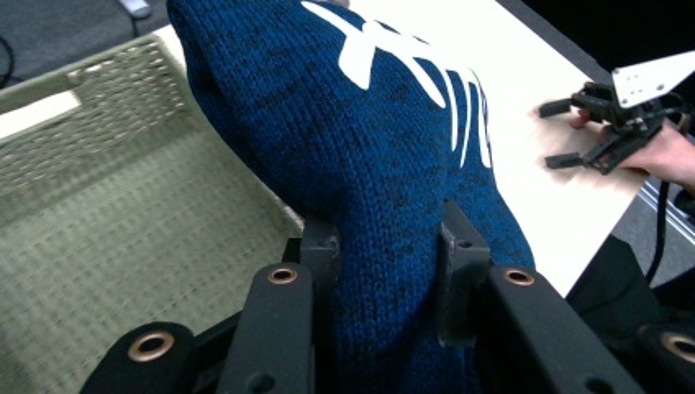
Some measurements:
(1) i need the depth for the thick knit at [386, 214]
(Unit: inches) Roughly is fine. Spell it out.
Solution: Three inches.
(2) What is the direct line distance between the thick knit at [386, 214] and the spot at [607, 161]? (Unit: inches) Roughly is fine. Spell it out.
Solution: Nineteen inches.
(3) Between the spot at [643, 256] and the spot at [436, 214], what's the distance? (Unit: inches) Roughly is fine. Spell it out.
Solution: Sixty-seven inches.
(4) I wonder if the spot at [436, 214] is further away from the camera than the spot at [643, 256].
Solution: Nope.
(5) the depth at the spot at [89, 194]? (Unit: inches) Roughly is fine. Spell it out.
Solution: Fifteen inches.
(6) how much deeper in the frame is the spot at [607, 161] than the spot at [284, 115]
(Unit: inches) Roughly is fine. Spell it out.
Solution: Fourteen inches.
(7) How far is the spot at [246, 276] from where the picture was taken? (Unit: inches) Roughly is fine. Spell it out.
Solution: Fourteen inches.
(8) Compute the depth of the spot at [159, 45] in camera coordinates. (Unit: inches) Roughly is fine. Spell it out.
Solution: Thirteen inches.
